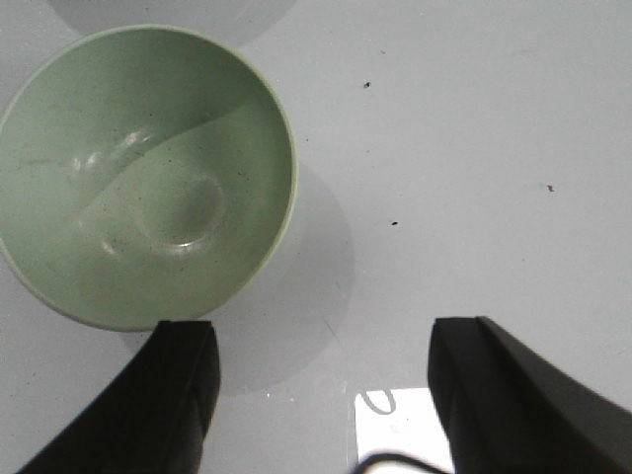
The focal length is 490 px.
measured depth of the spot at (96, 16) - 11 in
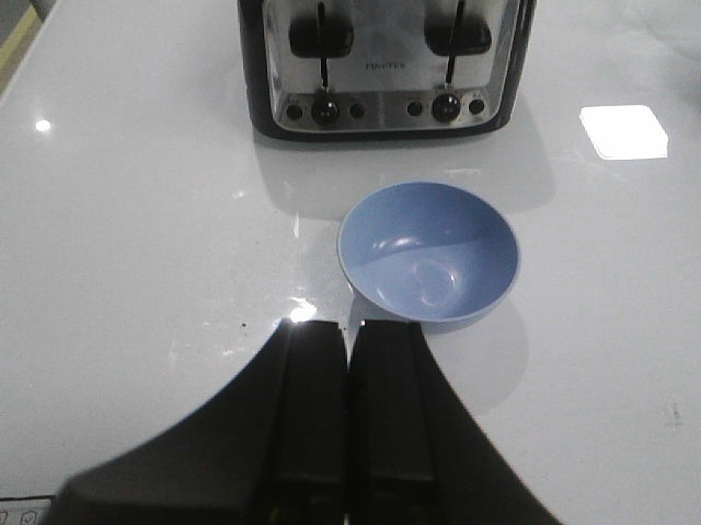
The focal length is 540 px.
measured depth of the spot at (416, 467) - 3 in
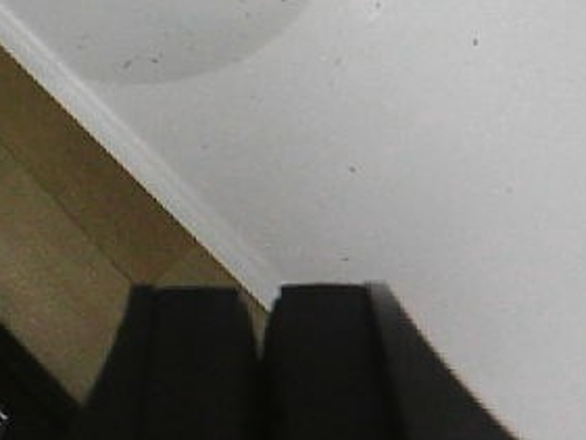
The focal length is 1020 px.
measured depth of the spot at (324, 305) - 4 in
